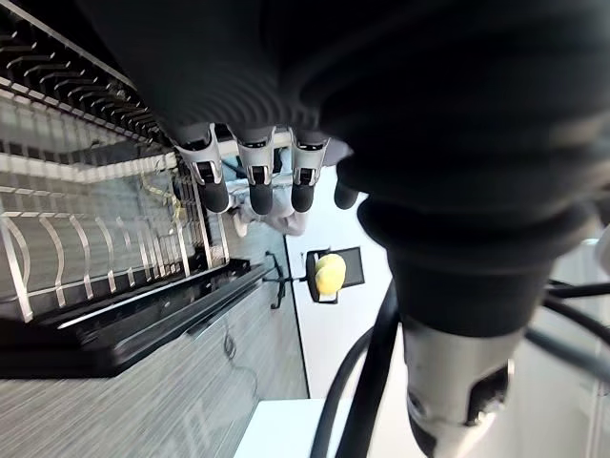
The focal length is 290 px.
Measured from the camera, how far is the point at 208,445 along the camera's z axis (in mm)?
1379

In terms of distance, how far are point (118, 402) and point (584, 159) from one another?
1.277 m

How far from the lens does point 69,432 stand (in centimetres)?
79.4

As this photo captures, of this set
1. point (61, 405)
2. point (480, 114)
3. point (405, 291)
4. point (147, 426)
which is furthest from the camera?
point (147, 426)

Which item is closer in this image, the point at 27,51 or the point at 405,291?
the point at 405,291

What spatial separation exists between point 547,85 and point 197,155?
0.134 m

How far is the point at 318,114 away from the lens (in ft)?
0.231

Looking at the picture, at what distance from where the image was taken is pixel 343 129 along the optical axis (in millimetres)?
65

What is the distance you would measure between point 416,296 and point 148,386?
1331mm

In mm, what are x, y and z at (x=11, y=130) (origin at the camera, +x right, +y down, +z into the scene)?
(-339, -121, 320)

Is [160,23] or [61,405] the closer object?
[160,23]

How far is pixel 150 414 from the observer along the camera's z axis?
108.3cm

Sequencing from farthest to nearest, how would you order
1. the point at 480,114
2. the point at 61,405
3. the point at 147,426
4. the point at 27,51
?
the point at 147,426 → the point at 61,405 → the point at 27,51 → the point at 480,114

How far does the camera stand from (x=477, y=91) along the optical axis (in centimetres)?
4.8

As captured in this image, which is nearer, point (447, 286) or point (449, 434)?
point (447, 286)

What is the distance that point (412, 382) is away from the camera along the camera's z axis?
90 millimetres

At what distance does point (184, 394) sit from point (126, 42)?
1.516m

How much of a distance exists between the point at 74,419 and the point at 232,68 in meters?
1.144

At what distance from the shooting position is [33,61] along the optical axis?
32.0 cm

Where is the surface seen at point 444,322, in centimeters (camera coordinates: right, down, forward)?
(3.1, 2.0, 6.7)

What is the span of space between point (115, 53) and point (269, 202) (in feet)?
0.492

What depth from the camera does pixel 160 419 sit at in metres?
1.127

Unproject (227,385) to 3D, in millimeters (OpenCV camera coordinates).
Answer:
(-478, 822, 1618)
